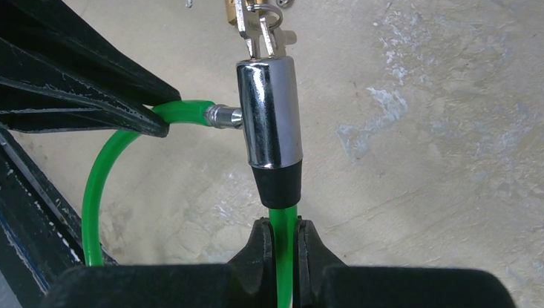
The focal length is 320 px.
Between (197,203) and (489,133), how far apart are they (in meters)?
0.24

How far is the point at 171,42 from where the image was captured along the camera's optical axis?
331 millimetres

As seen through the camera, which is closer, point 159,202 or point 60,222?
point 159,202

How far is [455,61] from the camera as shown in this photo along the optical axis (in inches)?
8.37

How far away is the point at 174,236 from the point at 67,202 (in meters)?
0.17

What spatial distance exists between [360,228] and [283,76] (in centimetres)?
16.4

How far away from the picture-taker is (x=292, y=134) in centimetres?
11.8

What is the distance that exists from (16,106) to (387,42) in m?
0.23

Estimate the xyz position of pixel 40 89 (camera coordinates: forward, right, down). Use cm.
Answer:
(14.1, -9.8, -2.7)

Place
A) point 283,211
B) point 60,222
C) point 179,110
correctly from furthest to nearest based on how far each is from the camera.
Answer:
point 60,222
point 179,110
point 283,211

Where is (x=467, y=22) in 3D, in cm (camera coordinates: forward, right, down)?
(21.0, 13.3, -9.0)

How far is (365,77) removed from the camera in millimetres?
240

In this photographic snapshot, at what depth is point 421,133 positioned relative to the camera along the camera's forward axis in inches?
8.69

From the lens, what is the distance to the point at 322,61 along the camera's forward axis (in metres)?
0.26

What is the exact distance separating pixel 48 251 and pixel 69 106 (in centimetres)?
32.4

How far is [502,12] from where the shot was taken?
20.0 centimetres

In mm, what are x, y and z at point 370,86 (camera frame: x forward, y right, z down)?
(238, 75, -51)

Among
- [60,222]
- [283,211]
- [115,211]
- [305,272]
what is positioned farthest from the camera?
[60,222]

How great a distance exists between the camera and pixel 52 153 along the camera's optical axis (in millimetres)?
415

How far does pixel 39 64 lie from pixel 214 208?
0.19m

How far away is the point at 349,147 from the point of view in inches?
9.59

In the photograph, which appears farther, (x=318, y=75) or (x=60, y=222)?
(x=60, y=222)

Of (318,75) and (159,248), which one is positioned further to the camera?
(159,248)
